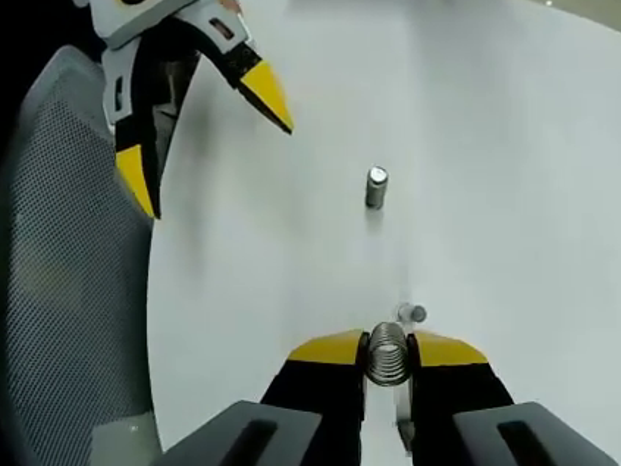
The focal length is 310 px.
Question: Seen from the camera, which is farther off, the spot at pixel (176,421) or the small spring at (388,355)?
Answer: spot at pixel (176,421)

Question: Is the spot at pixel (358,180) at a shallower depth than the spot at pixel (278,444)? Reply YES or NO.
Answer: NO

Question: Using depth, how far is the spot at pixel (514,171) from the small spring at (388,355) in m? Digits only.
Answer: 0.254

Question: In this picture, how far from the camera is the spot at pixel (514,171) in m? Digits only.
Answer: 0.258

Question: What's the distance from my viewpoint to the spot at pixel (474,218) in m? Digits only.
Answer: 0.254

